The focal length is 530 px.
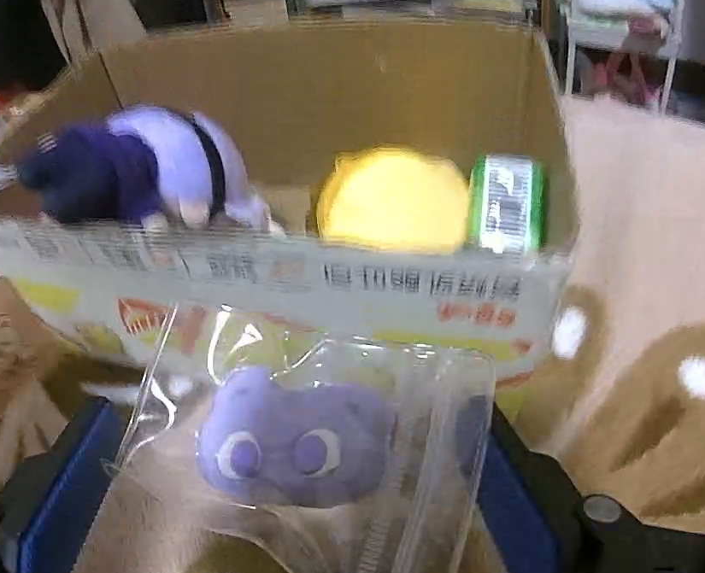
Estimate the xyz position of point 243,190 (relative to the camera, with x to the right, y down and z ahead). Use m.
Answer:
(-0.046, -0.041, 0.216)

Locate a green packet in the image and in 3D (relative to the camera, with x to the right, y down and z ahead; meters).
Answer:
(505, 202), at (0.056, -0.030, 0.185)

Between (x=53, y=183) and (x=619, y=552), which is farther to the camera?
(x=53, y=183)

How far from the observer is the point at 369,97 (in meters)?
0.260

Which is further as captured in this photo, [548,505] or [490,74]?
[490,74]

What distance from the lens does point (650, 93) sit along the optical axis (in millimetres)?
944

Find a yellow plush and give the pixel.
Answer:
(394, 202)

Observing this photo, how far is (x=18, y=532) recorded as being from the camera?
0.209ft

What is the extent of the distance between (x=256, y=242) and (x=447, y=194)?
12.5cm

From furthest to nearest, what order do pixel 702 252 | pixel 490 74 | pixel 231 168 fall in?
1. pixel 702 252
2. pixel 490 74
3. pixel 231 168

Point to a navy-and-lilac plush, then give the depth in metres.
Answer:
(144, 175), 0.171 metres

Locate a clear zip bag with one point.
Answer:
(401, 535)

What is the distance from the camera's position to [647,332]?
0.769 ft

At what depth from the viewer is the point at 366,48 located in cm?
23.9

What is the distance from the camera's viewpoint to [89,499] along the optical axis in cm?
8.6

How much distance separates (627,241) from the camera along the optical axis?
272 millimetres

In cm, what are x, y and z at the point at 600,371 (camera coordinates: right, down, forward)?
(11.7, 4.0, 22.6)

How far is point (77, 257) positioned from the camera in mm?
171

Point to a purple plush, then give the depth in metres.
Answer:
(290, 450), 0.100 metres

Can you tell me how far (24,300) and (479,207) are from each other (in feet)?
0.668

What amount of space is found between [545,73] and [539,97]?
14 millimetres

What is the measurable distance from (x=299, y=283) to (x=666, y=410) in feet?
0.587
